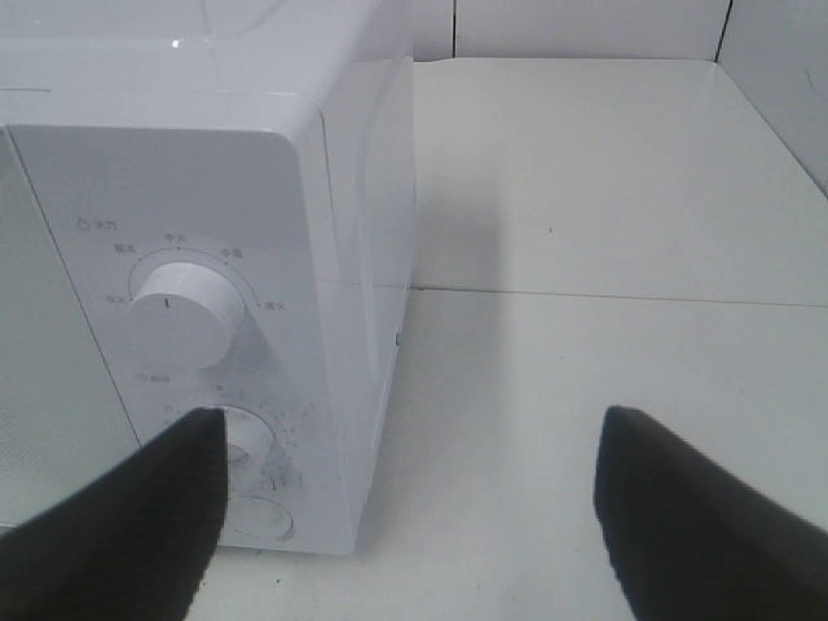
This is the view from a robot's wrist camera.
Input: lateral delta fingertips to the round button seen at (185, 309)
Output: Left: 0.076 meters
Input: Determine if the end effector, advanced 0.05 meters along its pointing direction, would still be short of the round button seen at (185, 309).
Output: Yes
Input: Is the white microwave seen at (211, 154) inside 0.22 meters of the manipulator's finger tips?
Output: Yes
